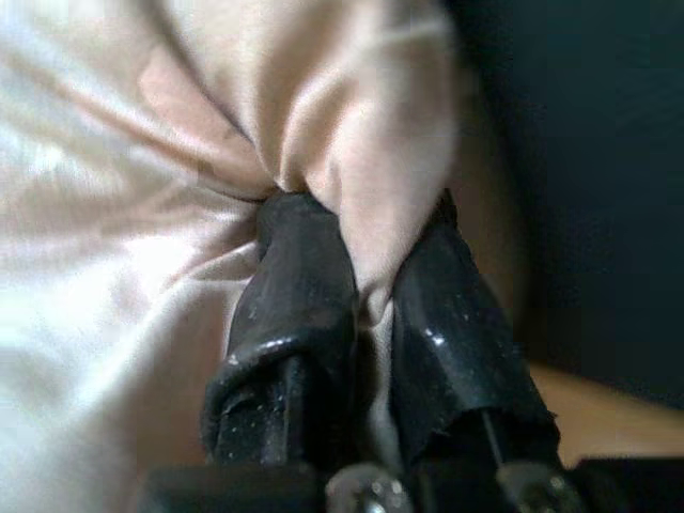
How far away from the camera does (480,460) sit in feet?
0.219

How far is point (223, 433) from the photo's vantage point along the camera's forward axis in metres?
0.061

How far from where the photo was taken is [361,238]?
0.060 meters

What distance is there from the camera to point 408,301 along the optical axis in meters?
0.055

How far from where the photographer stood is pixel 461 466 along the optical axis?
5.8 cm

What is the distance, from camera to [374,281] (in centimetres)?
5.8

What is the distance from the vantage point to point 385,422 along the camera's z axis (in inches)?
2.38

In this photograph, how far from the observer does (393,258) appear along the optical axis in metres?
0.058

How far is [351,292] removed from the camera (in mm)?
57
